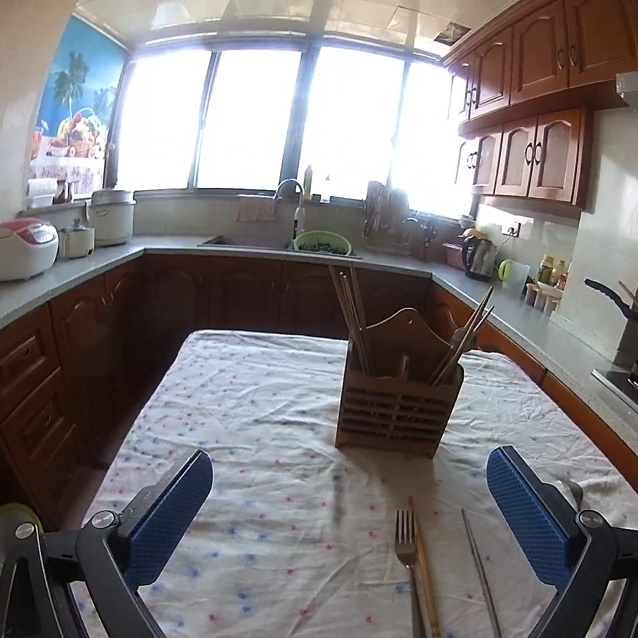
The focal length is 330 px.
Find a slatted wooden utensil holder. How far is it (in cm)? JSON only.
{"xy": [385, 412], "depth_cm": 41.4}
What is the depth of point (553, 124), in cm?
92.6
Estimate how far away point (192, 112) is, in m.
1.65
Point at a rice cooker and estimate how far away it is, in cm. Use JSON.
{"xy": [110, 212], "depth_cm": 125.1}
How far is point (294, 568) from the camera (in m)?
0.27
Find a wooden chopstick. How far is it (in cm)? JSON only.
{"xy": [418, 531], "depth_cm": 32.2}
